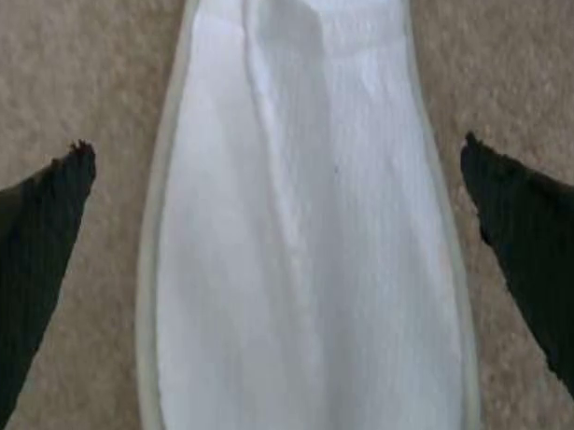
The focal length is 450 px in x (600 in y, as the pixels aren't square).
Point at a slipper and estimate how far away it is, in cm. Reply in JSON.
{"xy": [309, 200], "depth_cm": 13.6}
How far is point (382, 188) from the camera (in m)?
0.145
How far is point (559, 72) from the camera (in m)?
0.199
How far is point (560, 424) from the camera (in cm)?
15.9
